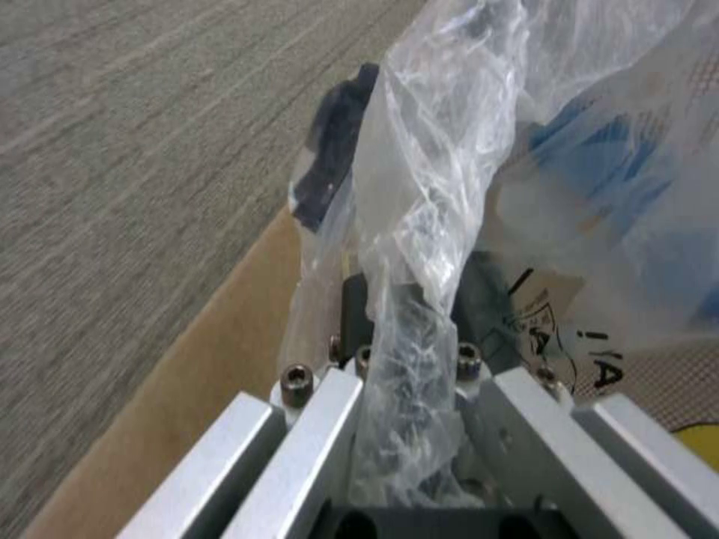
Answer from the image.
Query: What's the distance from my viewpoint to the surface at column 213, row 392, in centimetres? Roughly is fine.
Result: 46 cm
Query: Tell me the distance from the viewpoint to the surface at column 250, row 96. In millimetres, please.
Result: 645 mm
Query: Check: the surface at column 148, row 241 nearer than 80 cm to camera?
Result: yes
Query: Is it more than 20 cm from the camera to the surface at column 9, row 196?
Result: yes
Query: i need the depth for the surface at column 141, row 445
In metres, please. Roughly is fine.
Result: 0.41 m
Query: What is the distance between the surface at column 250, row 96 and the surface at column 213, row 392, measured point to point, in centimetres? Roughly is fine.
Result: 39 cm
